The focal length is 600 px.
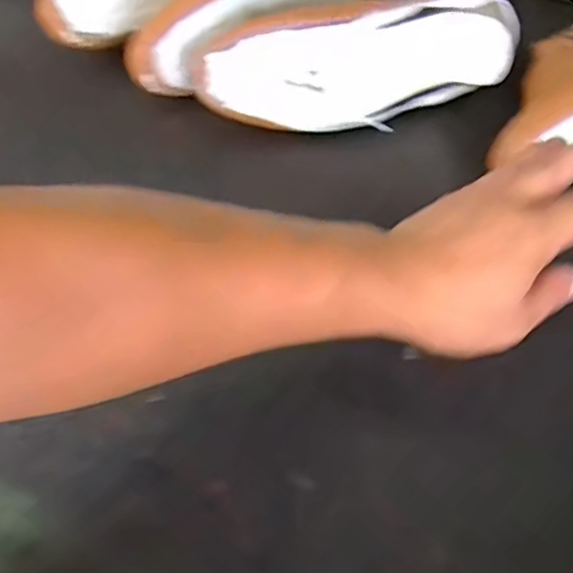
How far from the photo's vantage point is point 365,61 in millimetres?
464

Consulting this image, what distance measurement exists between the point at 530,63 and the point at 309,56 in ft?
0.673

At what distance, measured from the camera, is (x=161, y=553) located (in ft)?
0.997

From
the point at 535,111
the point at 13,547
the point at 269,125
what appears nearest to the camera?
the point at 13,547

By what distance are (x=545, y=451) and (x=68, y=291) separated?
271mm

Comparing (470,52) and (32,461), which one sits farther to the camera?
(470,52)

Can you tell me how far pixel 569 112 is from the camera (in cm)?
41.8

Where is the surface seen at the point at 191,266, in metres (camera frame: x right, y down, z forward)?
(-0.033, -0.007, 0.209)

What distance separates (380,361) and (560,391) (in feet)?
0.350

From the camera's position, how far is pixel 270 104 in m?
0.468

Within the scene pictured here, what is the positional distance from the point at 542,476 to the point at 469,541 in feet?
0.179

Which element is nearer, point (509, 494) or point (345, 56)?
point (509, 494)

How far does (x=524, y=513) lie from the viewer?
316 mm

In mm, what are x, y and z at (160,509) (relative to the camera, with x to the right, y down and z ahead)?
(-66, 116, 314)

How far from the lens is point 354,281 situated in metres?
0.257

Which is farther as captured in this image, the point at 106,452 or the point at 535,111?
the point at 535,111

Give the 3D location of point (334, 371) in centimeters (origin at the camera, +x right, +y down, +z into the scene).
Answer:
(3.0, 5.3, 36.8)

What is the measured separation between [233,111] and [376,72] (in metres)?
0.118

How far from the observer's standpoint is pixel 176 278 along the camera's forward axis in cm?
20.5

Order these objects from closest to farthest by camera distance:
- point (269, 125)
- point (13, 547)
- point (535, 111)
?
point (13, 547) → point (535, 111) → point (269, 125)

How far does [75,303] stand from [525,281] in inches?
8.12

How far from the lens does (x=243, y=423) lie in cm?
34.7

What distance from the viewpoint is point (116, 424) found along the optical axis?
0.338 meters
